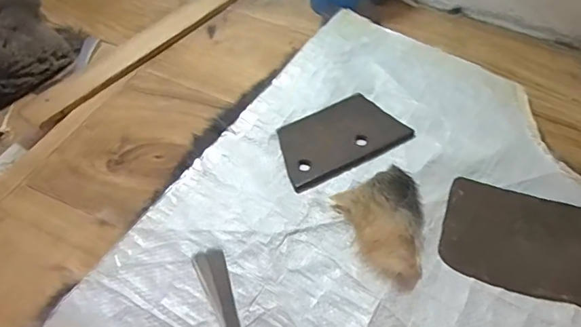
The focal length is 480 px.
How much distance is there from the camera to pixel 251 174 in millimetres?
566

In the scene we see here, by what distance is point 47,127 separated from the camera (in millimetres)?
619

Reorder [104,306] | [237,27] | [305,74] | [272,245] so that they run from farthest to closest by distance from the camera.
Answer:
[237,27]
[305,74]
[272,245]
[104,306]

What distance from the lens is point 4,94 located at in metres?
0.685

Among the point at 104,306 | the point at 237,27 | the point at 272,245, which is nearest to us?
the point at 104,306

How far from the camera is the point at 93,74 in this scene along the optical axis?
0.666m

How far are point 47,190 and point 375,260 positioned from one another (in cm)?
38.1

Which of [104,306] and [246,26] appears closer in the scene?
[104,306]

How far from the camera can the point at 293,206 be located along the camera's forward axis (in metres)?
0.539

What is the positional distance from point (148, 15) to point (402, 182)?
1.810 feet

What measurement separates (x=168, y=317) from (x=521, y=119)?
0.492 metres

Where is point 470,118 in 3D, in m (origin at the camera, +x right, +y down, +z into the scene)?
(0.235, -0.059, 0.627)

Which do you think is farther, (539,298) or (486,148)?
(486,148)

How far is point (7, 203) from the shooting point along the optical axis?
0.550m

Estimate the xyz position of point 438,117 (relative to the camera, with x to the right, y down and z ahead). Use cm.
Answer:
(19.3, -6.0, 62.9)

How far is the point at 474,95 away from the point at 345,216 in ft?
0.895

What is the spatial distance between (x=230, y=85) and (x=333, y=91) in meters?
0.144

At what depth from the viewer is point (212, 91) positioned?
2.189 ft

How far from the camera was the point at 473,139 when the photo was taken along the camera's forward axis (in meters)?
0.604

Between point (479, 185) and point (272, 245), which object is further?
point (479, 185)

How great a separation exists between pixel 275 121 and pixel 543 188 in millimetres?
330

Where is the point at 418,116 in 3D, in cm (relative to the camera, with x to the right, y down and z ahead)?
(16.8, -6.2, 63.2)

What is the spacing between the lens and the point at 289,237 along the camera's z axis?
0.511 meters
